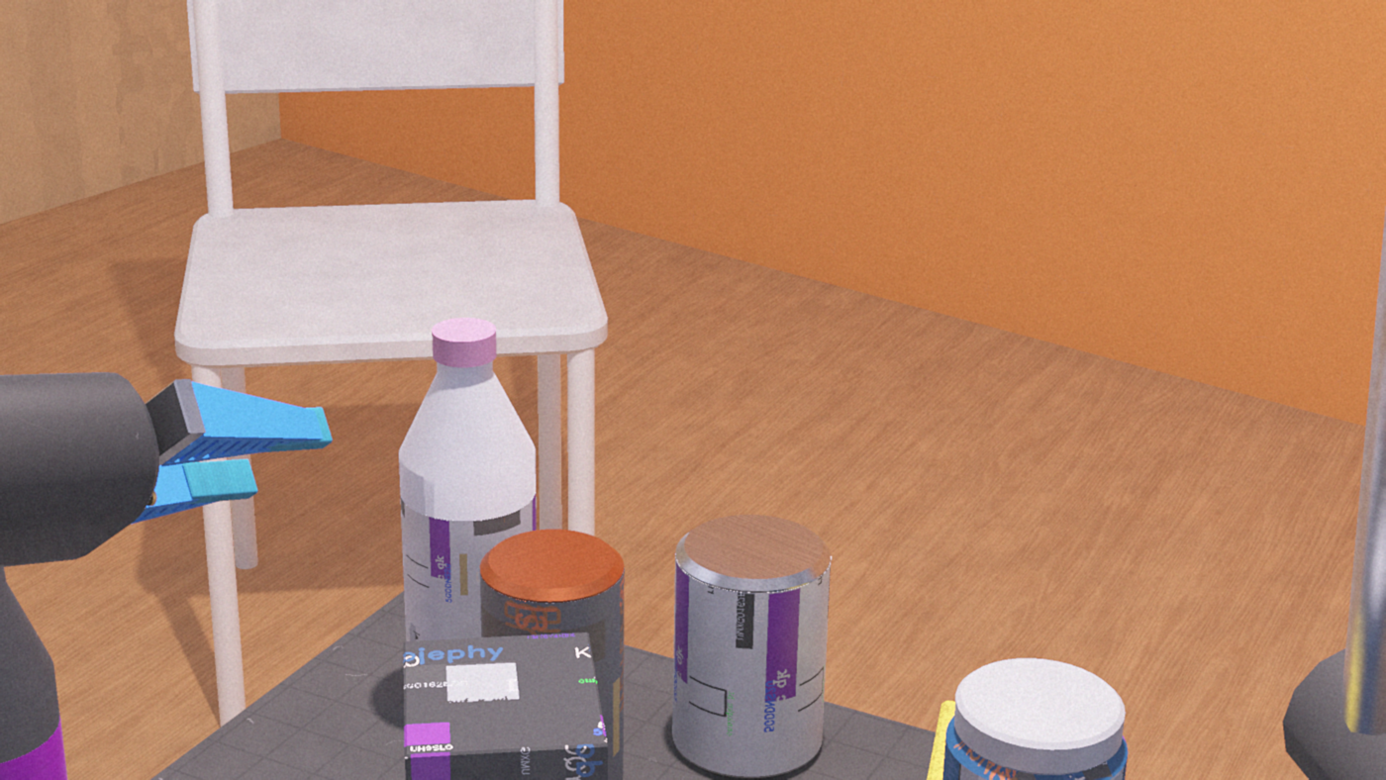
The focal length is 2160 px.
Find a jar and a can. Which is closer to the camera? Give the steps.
Jar: at (1035, 725), depth ≈ 84.7 cm
Can: at (749, 645), depth ≈ 100.6 cm
Comparison: 84.7 < 100.6
Closer: jar
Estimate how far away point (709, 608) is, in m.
1.005
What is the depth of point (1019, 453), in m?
3.029
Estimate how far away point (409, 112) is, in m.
4.101
